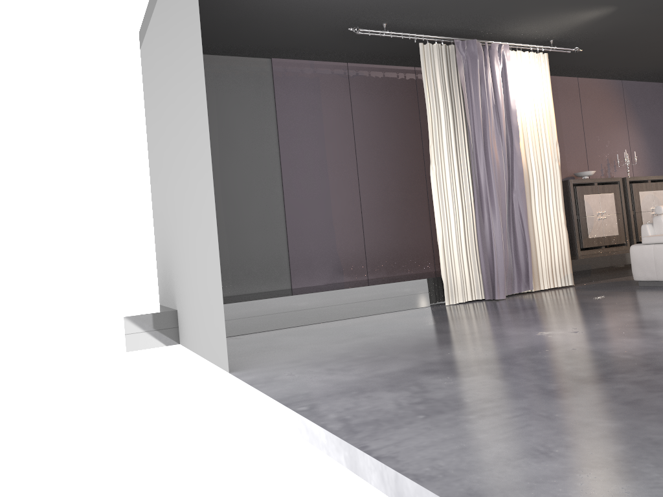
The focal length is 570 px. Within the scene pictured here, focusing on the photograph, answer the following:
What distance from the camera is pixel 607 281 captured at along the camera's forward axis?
7.02 metres

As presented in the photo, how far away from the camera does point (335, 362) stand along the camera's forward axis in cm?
356

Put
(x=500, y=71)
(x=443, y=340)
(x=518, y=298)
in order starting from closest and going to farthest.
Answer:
(x=443, y=340) < (x=518, y=298) < (x=500, y=71)

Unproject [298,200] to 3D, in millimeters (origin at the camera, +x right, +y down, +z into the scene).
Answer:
(-382, -233, 6704)

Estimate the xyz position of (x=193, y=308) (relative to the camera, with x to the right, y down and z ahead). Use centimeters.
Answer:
(-106, 68, 441)

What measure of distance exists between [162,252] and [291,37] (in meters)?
2.63

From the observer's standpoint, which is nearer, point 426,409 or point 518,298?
point 426,409

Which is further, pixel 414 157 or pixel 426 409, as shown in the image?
pixel 414 157

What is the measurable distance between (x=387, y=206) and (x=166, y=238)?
9.64 ft

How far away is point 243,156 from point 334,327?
2357 mm

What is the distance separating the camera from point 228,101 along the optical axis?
647 cm

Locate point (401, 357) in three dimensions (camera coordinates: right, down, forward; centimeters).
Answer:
(43, 85, 353)

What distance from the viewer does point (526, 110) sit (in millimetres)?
6773

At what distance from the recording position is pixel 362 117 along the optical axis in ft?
23.5

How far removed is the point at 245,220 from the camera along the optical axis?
21.1 feet

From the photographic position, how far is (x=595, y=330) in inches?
151

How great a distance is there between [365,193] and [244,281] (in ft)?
6.11

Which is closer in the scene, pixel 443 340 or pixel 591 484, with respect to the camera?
pixel 591 484

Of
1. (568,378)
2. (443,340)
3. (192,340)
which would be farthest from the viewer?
(192,340)

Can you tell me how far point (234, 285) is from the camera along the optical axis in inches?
248

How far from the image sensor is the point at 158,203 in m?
5.62

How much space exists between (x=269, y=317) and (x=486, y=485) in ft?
12.8

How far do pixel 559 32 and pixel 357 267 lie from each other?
3.66 m
